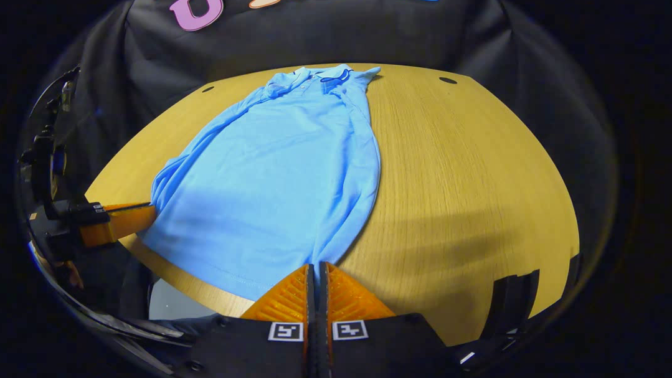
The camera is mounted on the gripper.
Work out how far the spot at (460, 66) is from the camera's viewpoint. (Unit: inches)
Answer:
19.6 inches
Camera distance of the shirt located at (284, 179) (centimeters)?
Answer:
21.6 centimeters
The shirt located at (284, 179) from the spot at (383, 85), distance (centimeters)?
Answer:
34.8 centimeters
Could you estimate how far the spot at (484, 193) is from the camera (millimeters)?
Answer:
178 millimeters
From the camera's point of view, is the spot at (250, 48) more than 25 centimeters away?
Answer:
Yes
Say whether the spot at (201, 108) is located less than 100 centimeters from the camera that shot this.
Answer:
Yes
